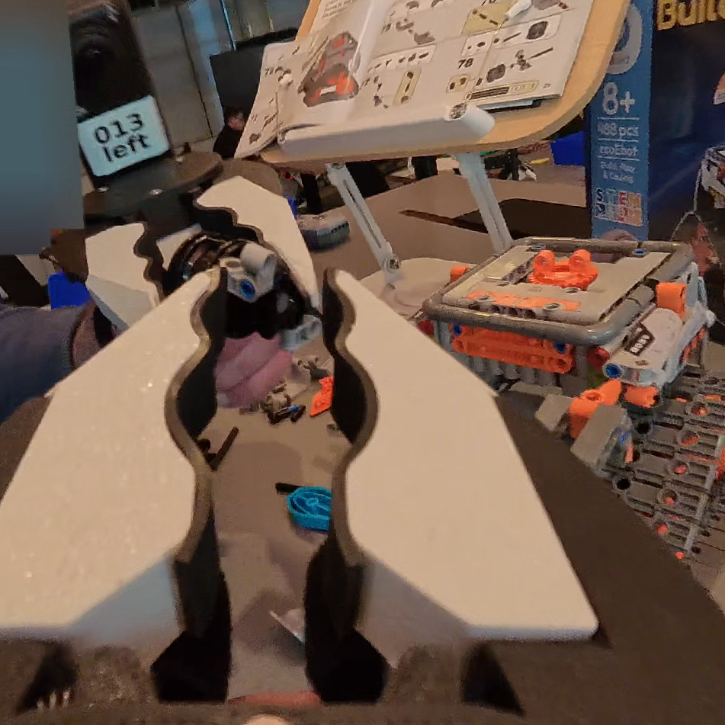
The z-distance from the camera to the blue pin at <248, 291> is 16.5 centimetres.
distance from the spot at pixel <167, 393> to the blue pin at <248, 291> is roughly 7.9 centimetres
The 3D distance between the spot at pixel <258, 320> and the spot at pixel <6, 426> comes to 10.0 centimetres.
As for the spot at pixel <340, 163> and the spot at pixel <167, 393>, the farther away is the spot at pixel <340, 163>.
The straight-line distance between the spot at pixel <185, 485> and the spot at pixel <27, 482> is 2.0 centimetres.
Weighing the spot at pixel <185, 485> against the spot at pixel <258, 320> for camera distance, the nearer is the spot at pixel <185, 485>.
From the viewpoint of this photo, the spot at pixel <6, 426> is 8.1 centimetres away.
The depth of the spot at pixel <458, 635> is 6.7 centimetres.
